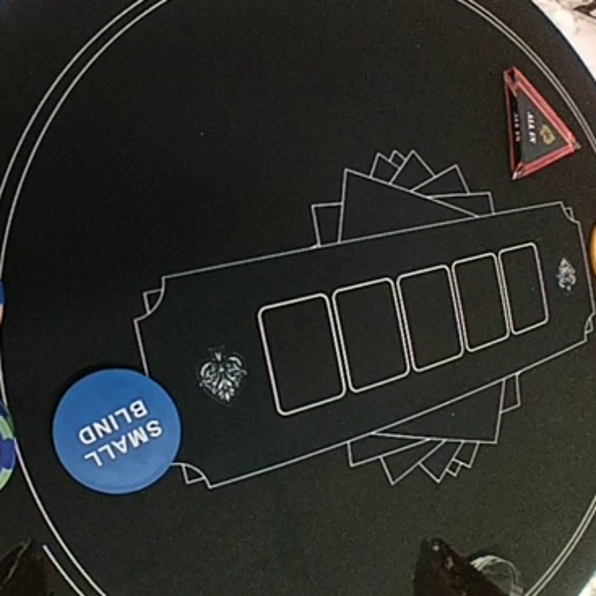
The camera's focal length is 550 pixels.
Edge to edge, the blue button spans 4.8 cm.
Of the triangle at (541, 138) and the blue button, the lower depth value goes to the blue button.
